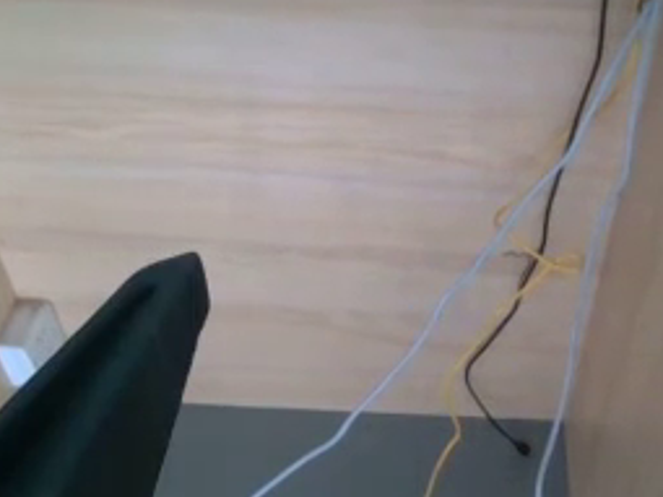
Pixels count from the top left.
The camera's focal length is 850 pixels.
Which sits in front relative to the camera, point 315,490 or point 344,35? -> Point 344,35.
Which sits in front relative to the camera, point 573,381 or point 523,76? -> Point 523,76.
Which sits in front relative to the camera, point 193,58 or point 581,389? -> Point 193,58.
What depth does the camera see point 479,409 at? -> 47.8 inches.
how far apart point 344,35 and point 523,76 -> 7.0 inches.
